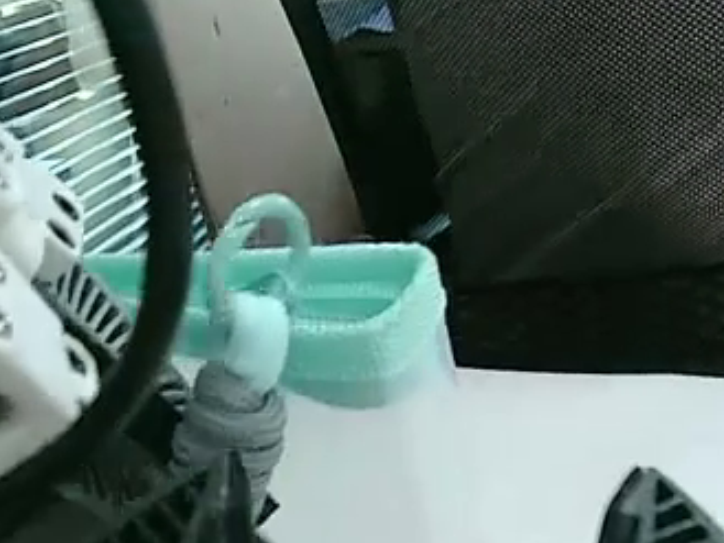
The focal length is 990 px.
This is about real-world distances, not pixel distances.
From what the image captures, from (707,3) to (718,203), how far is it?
15.8cm

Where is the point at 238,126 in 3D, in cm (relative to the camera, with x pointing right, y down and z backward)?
(-15.7, -18.4, -126.4)

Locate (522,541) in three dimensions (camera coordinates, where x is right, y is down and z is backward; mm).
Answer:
(71, 120, -436)

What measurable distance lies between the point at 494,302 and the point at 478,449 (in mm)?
418

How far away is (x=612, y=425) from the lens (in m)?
0.51

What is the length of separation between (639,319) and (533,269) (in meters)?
0.10

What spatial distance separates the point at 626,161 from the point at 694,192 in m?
0.06

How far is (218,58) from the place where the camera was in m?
1.22

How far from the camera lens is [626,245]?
0.84m

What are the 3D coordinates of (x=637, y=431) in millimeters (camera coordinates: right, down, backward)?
(139, 81, -504)

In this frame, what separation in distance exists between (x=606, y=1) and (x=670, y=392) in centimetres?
33.6

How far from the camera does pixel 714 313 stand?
2.751ft

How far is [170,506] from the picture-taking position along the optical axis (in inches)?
4.56

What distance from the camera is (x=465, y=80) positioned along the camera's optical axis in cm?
83.1

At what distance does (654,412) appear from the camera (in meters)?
0.52

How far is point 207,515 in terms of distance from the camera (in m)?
0.11

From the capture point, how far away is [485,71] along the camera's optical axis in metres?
0.82

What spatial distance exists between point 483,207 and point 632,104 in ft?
0.54
